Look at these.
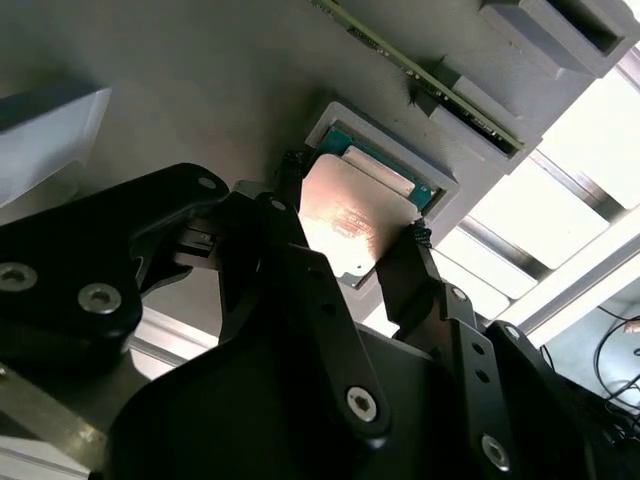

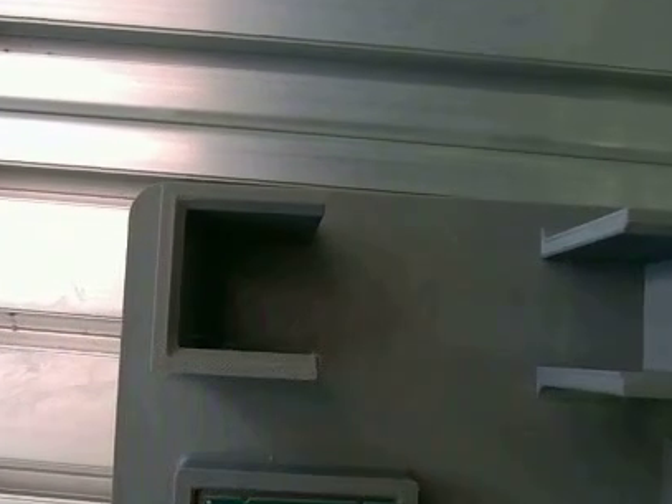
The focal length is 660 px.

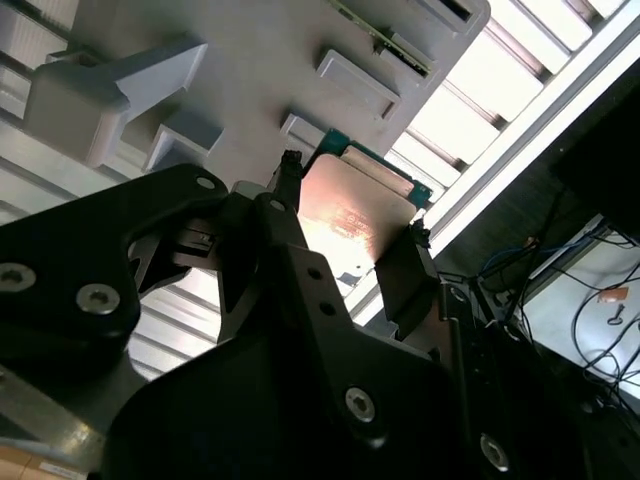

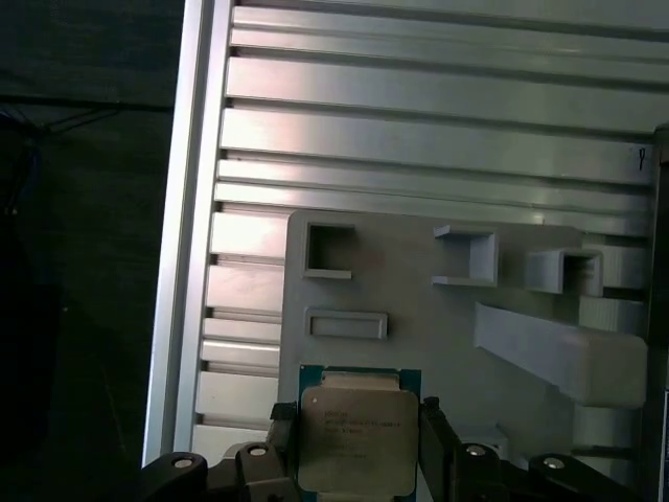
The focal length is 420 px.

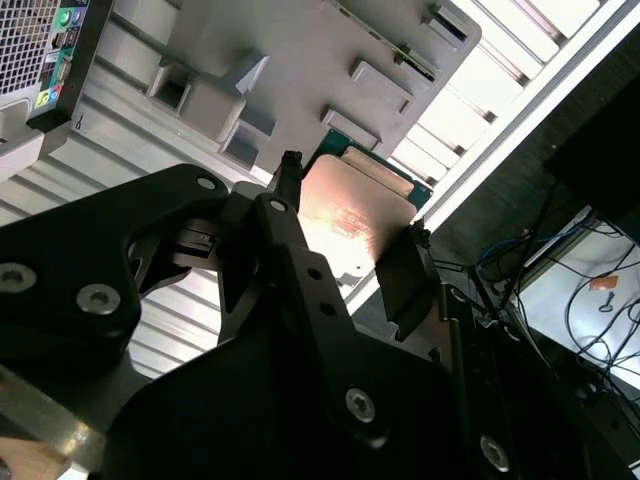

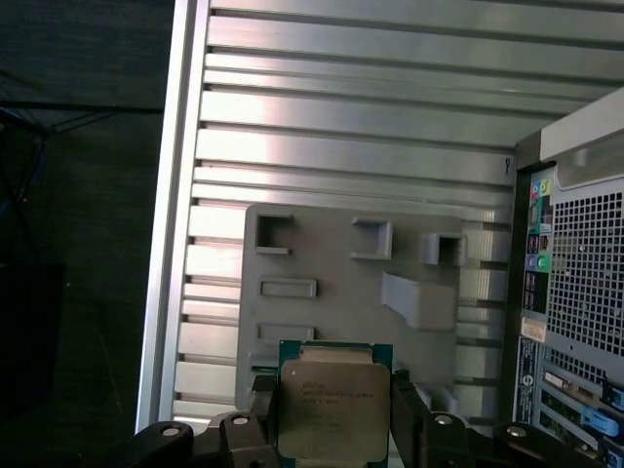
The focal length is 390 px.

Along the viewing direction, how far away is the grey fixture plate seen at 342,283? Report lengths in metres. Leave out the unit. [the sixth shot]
0.388

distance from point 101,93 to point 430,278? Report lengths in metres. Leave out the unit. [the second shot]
0.102

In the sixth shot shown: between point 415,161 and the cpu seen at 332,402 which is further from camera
point 415,161

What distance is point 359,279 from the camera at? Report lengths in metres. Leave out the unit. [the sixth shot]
0.388

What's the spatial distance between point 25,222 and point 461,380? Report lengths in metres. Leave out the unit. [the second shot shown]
0.123

